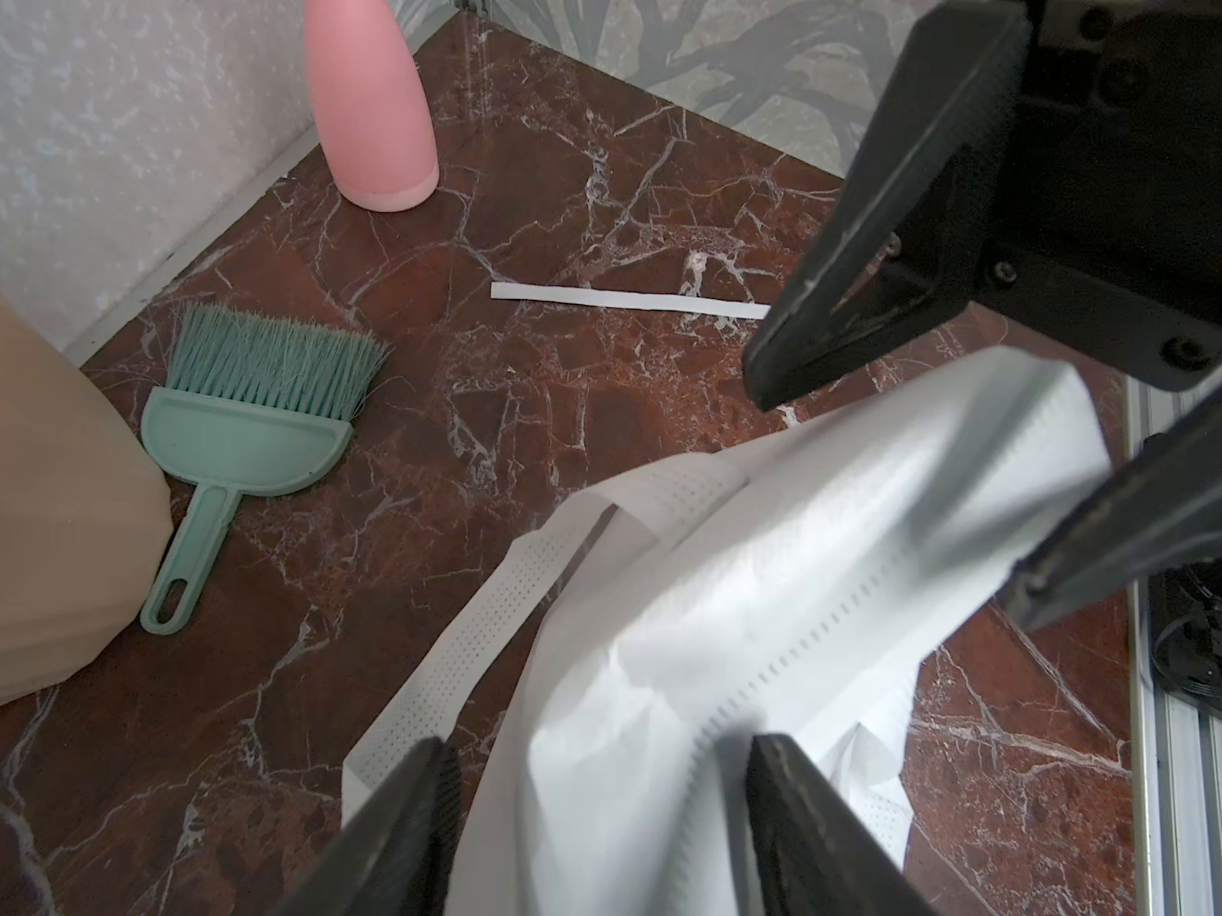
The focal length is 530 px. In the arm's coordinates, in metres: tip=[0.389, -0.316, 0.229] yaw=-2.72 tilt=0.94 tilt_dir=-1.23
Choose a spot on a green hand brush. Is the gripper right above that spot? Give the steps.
Green hand brush: pixel (245, 422)
Where the gripper would land: (603, 763)
Offset right in the picture ~ -0.203 m
Offset up in the picture ~ 0.175 m
Picture right, in the arm's axes = (cos(yaw), sin(yaw)) = (cos(-2.72), sin(-2.72)) = (-0.912, -0.409)
Picture up, in the arm's axes = (-sin(yaw), cos(yaw)) = (0.409, -0.912)
Move = offset right * picture right + offset up * picture up = -0.203 * (-0.912, -0.409) + 0.175 * (0.409, -0.912) = (0.257, -0.077) m
Goal = tip + move = (0.389, -0.316) + (0.257, -0.077) = (0.646, -0.393) m
Distance to move = sqrt(0.257**2 + (-0.077)**2) = 0.268 m
Lined up (within 0.02 m)? 0.268 >= 0.02, so no
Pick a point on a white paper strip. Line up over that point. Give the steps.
White paper strip: pixel (628, 298)
Where the gripper would land: (603, 763)
Offset right in the picture ~ 0.045 m
Offset up in the picture ~ 0.305 m
Picture right, in the arm's axes = (cos(yaw), sin(yaw)) = (cos(-2.72), sin(-2.72)) = (-0.912, -0.409)
Picture up, in the arm's axes = (-sin(yaw), cos(yaw)) = (0.409, -0.912)
Move = offset right * picture right + offset up * picture up = 0.045 * (-0.912, -0.409) + 0.305 * (0.409, -0.912) = (0.084, -0.297) m
Goal = tip + move = (0.389, -0.316) + (0.084, -0.297) = (0.473, -0.613) m
Distance to move = sqrt(0.084**2 + (-0.297)**2) = 0.309 m
Already lined up (within 0.02 m)? 0.309 >= 0.02, so no
